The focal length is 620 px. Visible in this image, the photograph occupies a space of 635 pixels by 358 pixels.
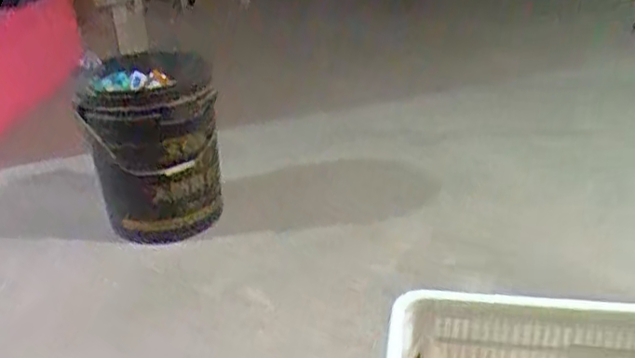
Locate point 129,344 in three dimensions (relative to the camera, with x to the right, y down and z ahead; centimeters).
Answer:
(-44.8, 39.4, 147.7)

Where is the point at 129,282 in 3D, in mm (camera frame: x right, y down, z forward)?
(-463, 256, 1529)

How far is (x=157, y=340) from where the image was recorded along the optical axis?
145.6 centimetres

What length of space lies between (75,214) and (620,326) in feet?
4.22

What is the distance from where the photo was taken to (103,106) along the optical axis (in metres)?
1.46

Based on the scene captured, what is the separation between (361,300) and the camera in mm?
1371

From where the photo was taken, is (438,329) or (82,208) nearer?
(438,329)

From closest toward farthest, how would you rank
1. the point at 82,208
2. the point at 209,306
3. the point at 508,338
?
1. the point at 508,338
2. the point at 209,306
3. the point at 82,208

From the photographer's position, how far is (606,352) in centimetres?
81.2

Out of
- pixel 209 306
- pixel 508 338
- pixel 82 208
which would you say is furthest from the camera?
pixel 82 208

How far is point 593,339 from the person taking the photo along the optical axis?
0.80 metres

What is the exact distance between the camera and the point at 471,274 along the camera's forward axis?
1410mm

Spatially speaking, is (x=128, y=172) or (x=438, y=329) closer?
(x=438, y=329)

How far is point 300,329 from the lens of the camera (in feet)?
4.29

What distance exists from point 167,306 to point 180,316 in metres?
0.04

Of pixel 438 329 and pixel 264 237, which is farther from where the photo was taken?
pixel 264 237

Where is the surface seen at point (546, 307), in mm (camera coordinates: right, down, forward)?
(295, 165, 800)

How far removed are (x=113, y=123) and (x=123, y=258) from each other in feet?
1.17

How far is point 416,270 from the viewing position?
140.7cm

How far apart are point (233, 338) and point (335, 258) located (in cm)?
29.2

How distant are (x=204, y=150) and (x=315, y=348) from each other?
1.723 ft

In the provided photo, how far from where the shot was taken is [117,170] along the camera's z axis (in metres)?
1.47

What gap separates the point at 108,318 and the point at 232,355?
14.64 inches
